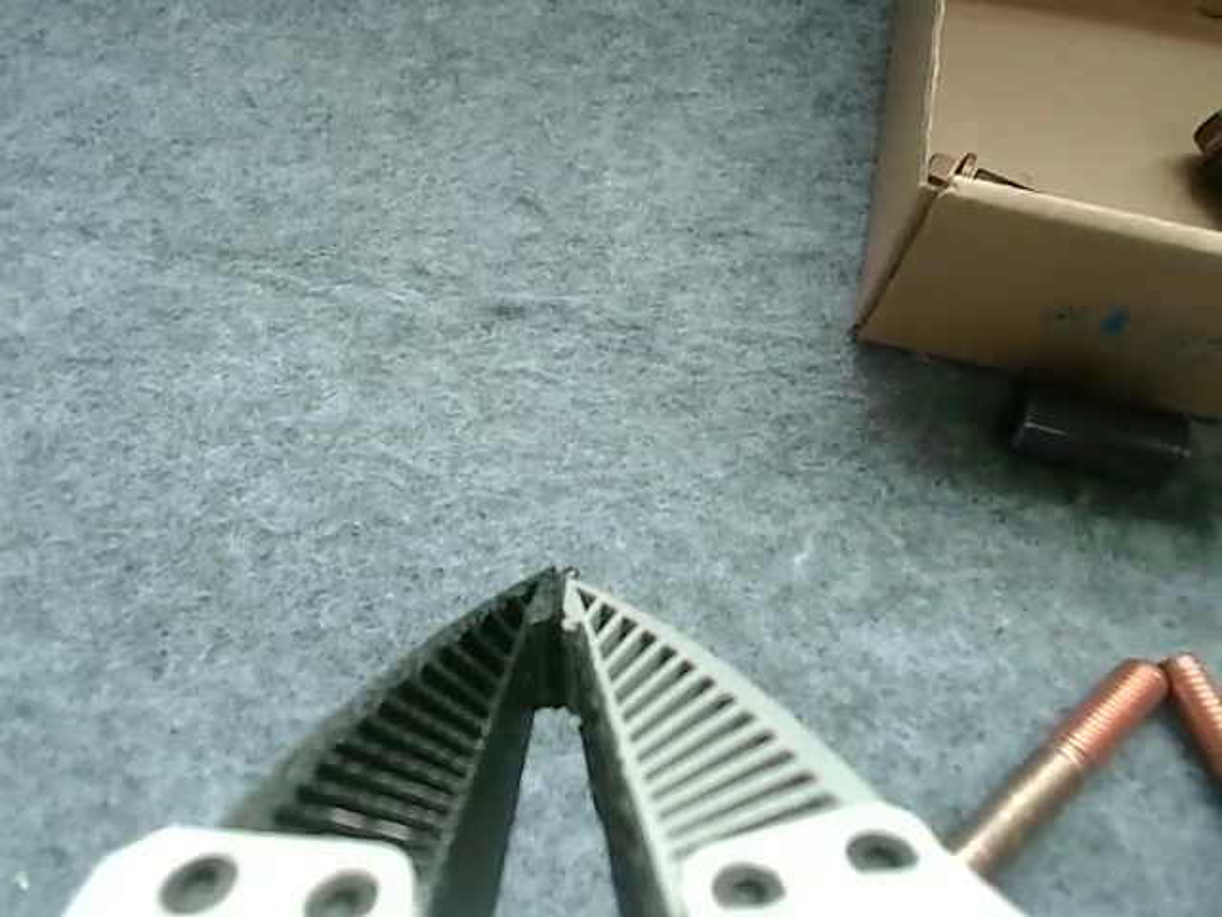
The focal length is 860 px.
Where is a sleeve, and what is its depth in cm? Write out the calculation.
Location: (1098, 430)
Endpoints: (1088, 473), (1107, 401)
Size in pixels = √((1107 - 1088)² + (473 - 401)²) = 74 px
True size ≈ 1.6 cm
Depth = focal length × true size / size in pixels = 860 × 1.6 / 74 = 18.6 cm
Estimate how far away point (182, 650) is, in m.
0.172
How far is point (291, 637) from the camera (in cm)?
17.4
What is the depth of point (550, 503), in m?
0.188
